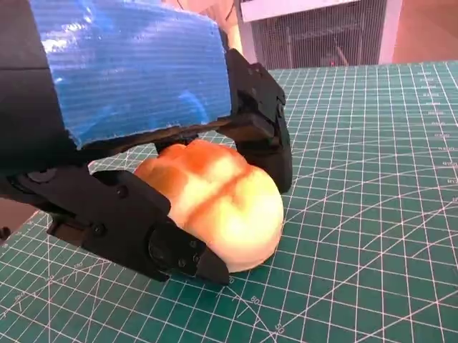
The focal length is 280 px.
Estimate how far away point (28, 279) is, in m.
0.16
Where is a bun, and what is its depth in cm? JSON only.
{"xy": [214, 203], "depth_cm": 12.4}
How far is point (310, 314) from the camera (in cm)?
11.7
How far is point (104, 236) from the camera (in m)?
0.08
